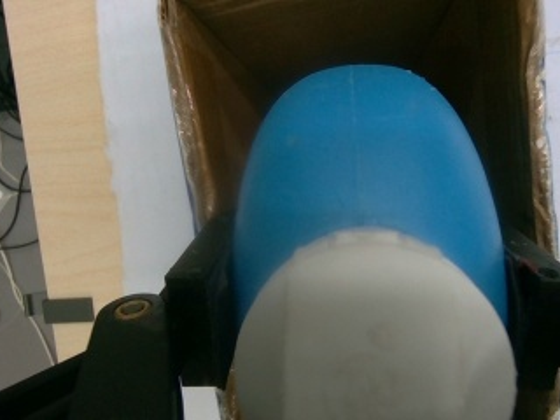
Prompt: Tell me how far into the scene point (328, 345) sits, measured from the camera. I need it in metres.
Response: It's about 0.056 m away.

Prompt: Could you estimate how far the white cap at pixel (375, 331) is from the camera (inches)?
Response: About 2.2 in from the camera.

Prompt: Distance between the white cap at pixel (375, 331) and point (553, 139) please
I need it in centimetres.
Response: They're about 25.6 cm apart.

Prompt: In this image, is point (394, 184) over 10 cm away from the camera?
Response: nope

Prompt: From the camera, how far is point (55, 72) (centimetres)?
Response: Around 32.2 cm.

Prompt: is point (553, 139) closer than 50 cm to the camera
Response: yep

